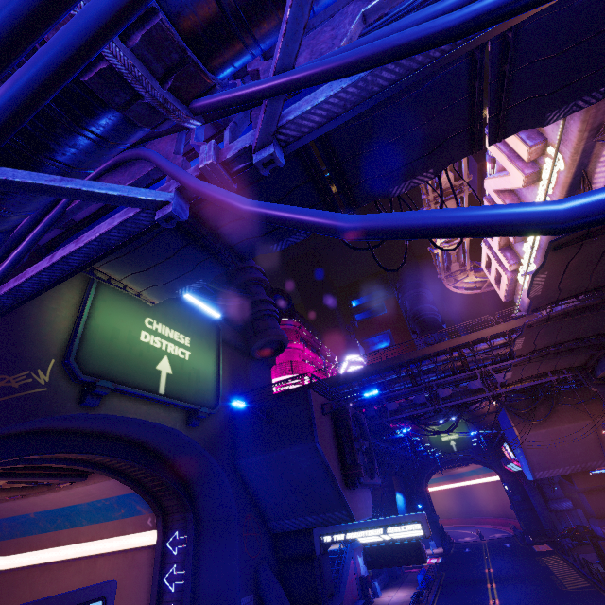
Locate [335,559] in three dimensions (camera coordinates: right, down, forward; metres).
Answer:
(3.20, 25.15, 29.64)

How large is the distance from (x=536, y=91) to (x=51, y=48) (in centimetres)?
1011

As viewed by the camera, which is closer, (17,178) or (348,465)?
(17,178)

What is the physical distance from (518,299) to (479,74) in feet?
58.8

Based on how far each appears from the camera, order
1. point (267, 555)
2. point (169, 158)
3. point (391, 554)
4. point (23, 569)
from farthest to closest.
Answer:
point (23, 569) → point (267, 555) → point (391, 554) → point (169, 158)

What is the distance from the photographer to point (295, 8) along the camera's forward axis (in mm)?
1849

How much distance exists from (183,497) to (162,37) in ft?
62.2

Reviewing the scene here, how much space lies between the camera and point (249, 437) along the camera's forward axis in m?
16.6

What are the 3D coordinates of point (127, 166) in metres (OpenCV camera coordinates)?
(-2.31, -1.78, 3.98)

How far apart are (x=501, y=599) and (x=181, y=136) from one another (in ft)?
125

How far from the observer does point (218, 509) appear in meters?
15.6

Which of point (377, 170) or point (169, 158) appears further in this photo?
point (377, 170)

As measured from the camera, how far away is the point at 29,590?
697 inches

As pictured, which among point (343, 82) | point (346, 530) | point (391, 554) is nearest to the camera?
point (343, 82)

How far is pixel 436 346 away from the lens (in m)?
28.5

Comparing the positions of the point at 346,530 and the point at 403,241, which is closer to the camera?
the point at 346,530

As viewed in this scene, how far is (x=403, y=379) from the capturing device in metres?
30.5

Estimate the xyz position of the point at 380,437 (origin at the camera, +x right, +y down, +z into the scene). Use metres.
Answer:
(6.95, 12.00, 26.95)

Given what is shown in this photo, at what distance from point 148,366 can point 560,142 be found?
56.5 feet

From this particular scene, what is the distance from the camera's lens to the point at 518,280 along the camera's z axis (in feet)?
62.6

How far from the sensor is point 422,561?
1223 centimetres

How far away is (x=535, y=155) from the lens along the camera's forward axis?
11750 mm

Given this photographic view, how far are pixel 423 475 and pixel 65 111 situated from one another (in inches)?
2636
